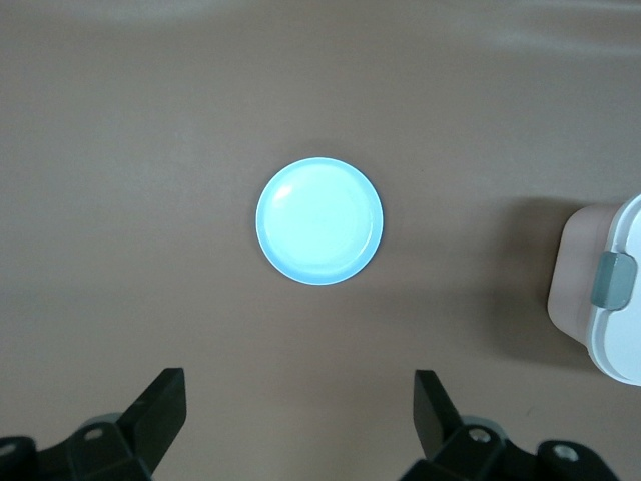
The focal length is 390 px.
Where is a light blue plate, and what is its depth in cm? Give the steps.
Position in the image: (318, 212)
Opposite edges: (274, 176), (364, 266)
Apparent span = √((364 - 274)² + (266 - 176)²) = 127 px
Physical span ≈ 18.6 cm
Depth = focal length × physical span / apparent span = 390 × 18.6 / 127 = 57.1 cm
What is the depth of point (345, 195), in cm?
57.7
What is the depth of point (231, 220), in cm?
58.5
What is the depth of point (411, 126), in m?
0.573
